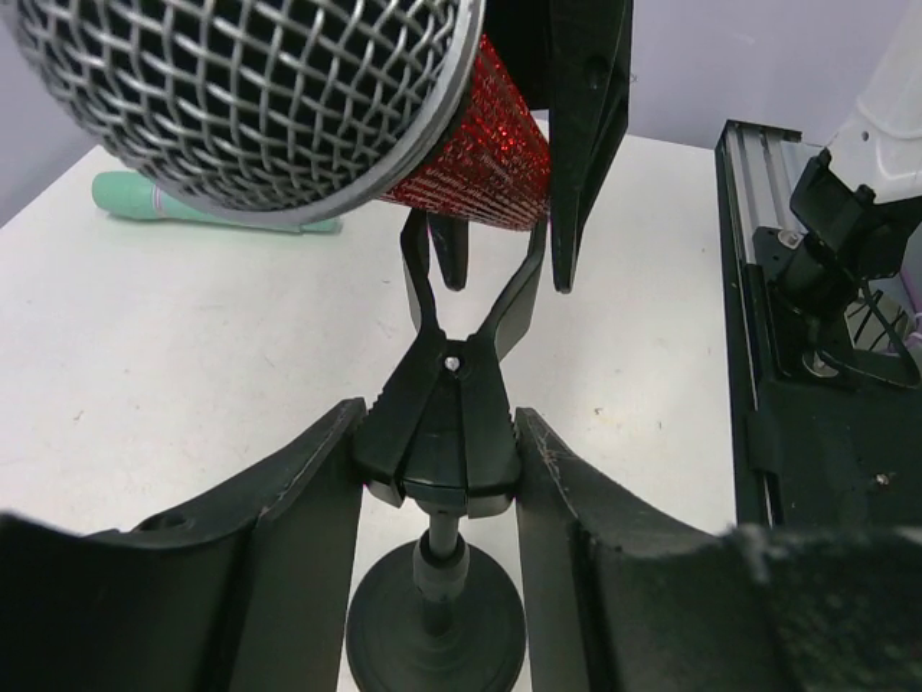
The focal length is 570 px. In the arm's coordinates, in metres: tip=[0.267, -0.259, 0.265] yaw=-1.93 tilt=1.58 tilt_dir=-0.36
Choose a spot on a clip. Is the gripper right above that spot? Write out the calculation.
Clip: pixel (440, 418)
Going straight down, the gripper lands at: (439, 417)
Gap right in the picture ~ 0.001 m
Gap up in the picture ~ -0.010 m
Picture right, in the arm's axes = (cos(yaw), sin(yaw)) = (cos(-1.93), sin(-1.93)) = (-0.352, -0.936)
Picture up, in the arm's axes = (-sin(yaw), cos(yaw)) = (0.936, -0.352)
Move = gap right * picture right + gap up * picture up = 0.001 * (-0.352, -0.936) + (-0.010) * (0.936, -0.352) = (-0.010, 0.003) m
Target = tip + move = (0.267, -0.259) + (-0.010, 0.003) = (0.257, -0.256) m
Distance to move = sqrt((-0.010)**2 + 0.003**2) = 0.010 m
Lined up (within 0.02 m)? 0.010 < 0.02, so yes
